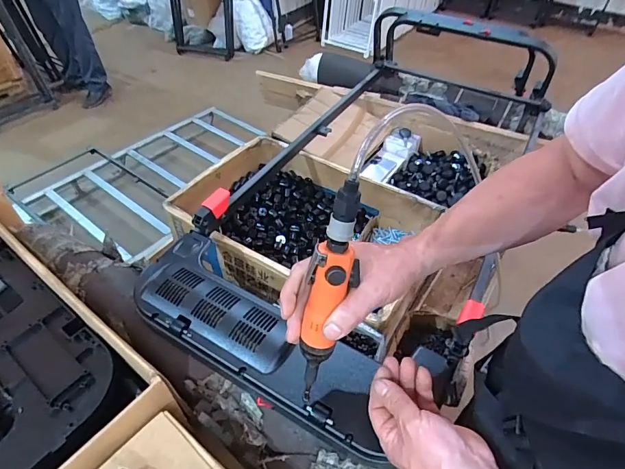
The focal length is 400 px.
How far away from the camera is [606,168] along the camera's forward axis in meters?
0.38

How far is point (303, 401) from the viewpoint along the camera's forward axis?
0.50m

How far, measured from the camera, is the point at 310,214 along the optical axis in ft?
3.15

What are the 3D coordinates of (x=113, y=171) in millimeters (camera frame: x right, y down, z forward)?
(-1139, -359, 2268)

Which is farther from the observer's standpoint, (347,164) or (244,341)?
(347,164)

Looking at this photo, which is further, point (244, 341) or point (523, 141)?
point (523, 141)

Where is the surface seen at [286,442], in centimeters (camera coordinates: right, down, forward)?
(-3.4, 27.2, 51.9)

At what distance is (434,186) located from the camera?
40.10 inches

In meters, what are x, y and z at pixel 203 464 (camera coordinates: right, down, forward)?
(-0.120, 0.252, 0.434)

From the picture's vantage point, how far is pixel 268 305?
1.974 feet

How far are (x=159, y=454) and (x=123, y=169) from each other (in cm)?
208.8

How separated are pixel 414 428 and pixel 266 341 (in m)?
0.23

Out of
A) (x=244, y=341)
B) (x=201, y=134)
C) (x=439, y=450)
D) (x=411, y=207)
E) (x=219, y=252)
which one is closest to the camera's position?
(x=439, y=450)

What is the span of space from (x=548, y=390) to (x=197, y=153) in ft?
7.72

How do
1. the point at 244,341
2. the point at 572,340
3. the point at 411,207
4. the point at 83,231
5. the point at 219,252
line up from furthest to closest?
the point at 83,231 → the point at 411,207 → the point at 219,252 → the point at 244,341 → the point at 572,340

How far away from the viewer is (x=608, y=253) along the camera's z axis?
0.32 metres

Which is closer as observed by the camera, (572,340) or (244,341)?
(572,340)

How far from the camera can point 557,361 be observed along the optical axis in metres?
0.30

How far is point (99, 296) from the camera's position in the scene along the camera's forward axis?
662 millimetres

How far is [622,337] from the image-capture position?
0.28m

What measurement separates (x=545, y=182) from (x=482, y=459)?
294 mm

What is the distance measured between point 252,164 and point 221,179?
0.11 metres

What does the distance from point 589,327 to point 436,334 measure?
1.646ft
